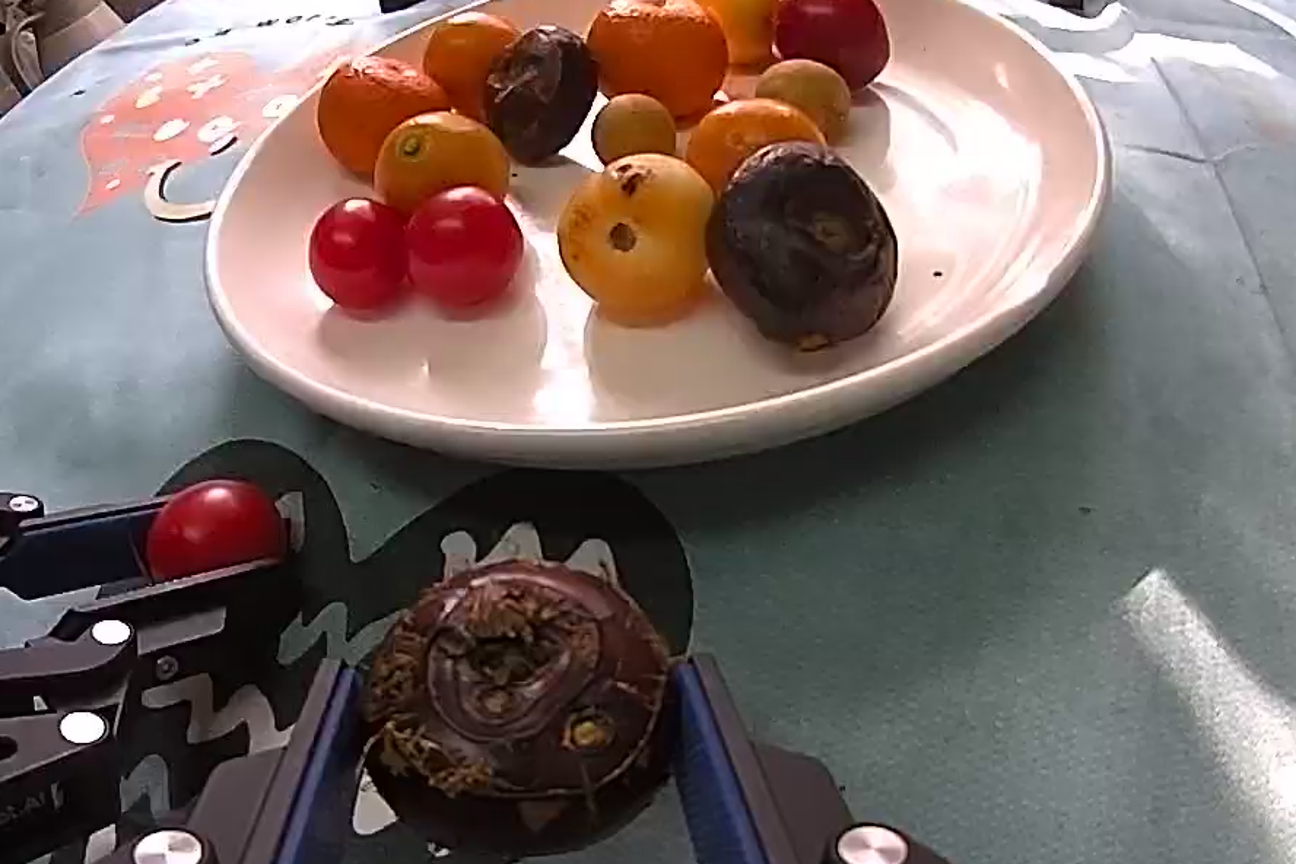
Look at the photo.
The camera is separated from the red cherry tomato at (466, 243) by 21.5 centimetres.
Measured across, the dark wrinkled fruit at (515, 698) comes to 3.8 centimetres.
The red cherry tomato at (466, 243) has a width of 2.9 centimetres.
From where the picture was taken, the white plate is about 22.4 centimetres away.
Of the dark chestnut-like fruit at (799, 237) and the dark wrinkled fruit at (515, 698), the more distant from the viewpoint is the dark chestnut-like fruit.
